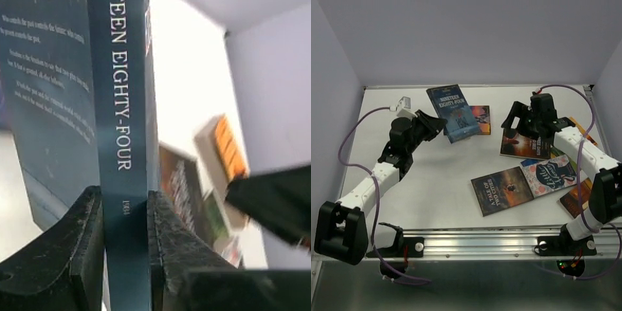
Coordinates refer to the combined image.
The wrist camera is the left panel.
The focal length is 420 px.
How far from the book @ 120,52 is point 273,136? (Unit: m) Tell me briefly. The actual distance between point 273,136 and the book @ 120,52 is close to 0.790 m.
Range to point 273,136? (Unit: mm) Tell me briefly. The estimated depth of point 273,136 from the camera is 858 mm.
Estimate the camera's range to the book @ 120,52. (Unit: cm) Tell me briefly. From the viewpoint of this photo, the book @ 120,52 is 11.0 cm away.
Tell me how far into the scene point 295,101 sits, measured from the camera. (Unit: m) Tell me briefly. Looking through the camera, point 295,101 is about 0.840 m away.
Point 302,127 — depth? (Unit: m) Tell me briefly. Looking through the camera, point 302,127 is about 0.827 m away.
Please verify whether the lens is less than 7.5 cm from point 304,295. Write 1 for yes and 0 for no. 1
